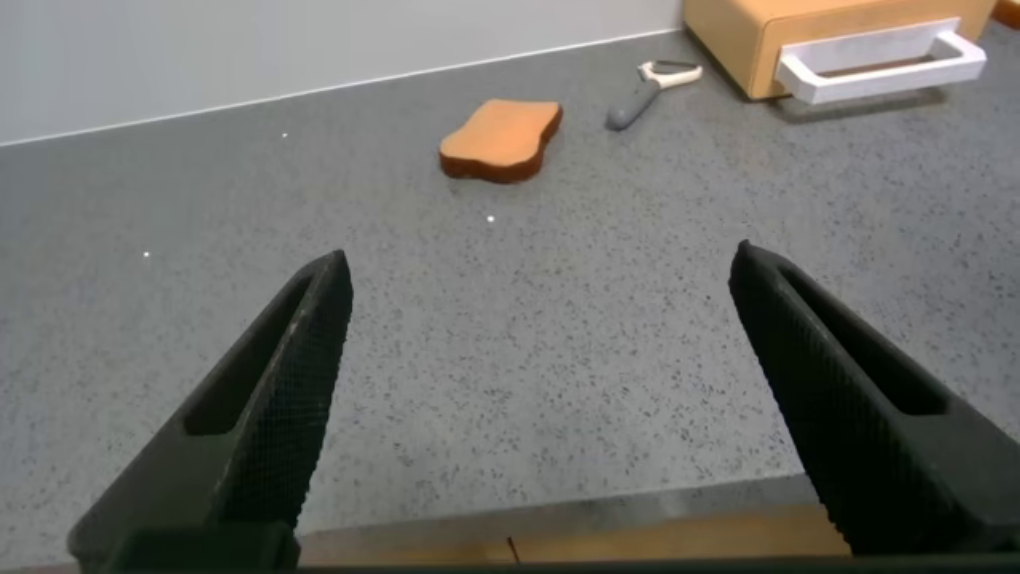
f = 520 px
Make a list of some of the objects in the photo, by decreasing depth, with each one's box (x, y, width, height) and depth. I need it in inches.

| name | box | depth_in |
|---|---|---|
| grey vegetable peeler | [606, 61, 97, 70] | 20.9 |
| toy bread slice | [440, 99, 123, 84] | 18.4 |

